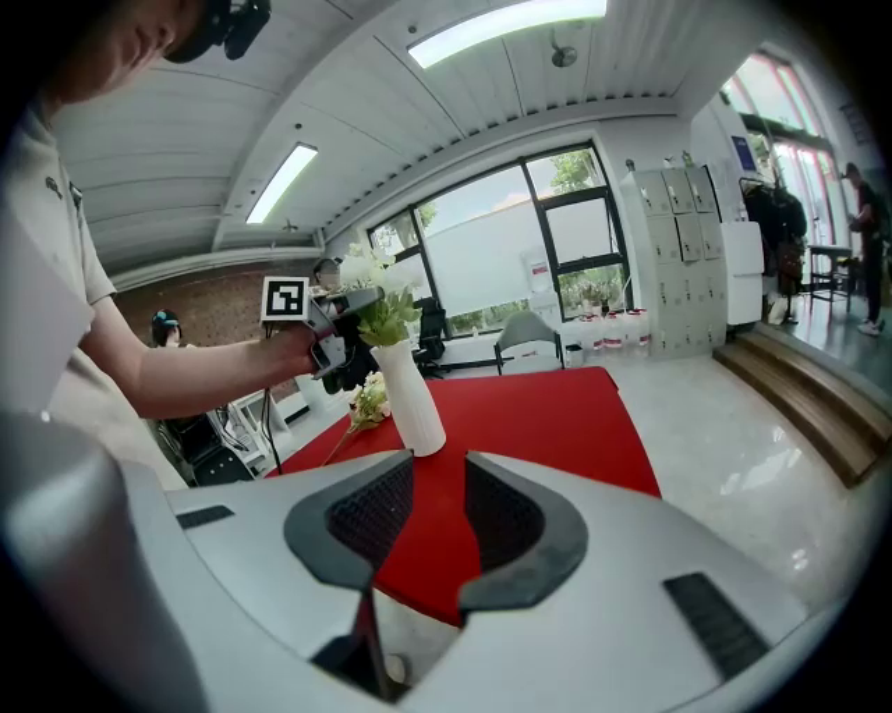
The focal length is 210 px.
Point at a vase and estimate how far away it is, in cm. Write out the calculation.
Location: (413, 410)
Edge pixels: (390, 405), (428, 390)
Size in the image = sqrt((428 - 390)**2 + (405 - 390)**2) = 41 px
Actual size ~ 7.7 cm
Distance from the camera = focal length * actual size / size in the image = 210 * 7.7 / 41 = 39.4 cm
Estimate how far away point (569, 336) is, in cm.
211.3
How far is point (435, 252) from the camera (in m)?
2.965
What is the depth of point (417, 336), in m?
3.538
